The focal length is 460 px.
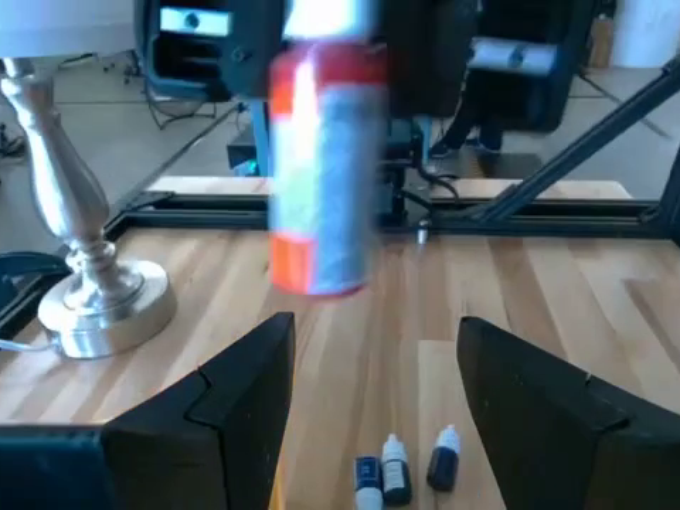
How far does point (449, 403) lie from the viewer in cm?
37.3

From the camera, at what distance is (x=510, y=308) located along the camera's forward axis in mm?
470

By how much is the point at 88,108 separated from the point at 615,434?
20.232 feet

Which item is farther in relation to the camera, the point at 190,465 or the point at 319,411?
the point at 319,411

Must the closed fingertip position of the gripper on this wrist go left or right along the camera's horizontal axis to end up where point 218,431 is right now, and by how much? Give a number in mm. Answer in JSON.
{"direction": "left", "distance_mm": 26}

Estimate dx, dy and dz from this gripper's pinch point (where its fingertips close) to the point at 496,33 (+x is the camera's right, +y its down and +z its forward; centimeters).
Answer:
(5.6, -11.6, 8.7)

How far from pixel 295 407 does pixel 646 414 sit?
13.44 inches

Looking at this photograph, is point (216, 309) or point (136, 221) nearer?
point (216, 309)

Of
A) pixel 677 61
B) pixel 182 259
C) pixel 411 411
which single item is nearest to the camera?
pixel 411 411

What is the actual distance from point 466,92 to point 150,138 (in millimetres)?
4412

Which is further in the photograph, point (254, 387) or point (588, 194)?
point (588, 194)

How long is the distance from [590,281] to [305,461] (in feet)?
1.205

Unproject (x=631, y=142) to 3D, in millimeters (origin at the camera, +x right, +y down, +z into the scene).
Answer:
(2190, -847, 3410)

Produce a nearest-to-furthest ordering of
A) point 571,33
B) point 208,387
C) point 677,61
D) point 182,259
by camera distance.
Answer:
point 208,387, point 571,33, point 677,61, point 182,259

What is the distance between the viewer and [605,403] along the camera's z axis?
65 mm

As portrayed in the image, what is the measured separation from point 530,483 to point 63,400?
1.417 feet

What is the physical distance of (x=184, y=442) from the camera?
0.154 feet

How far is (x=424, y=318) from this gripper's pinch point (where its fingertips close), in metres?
0.368

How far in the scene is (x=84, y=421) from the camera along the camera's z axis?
1.237 feet

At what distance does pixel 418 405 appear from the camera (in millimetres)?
372

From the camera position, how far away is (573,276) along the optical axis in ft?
1.674

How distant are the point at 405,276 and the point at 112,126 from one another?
188.18 inches

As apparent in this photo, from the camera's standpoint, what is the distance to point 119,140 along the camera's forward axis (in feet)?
13.469

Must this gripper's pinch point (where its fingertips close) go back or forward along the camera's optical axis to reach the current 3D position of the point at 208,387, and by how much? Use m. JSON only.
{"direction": "back", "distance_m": 0.041}

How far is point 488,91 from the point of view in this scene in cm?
20.7

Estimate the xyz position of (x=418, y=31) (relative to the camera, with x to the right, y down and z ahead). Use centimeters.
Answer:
(2.6, -7.3, 15.0)

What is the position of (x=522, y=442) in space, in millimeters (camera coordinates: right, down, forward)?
(31, 32, 78)
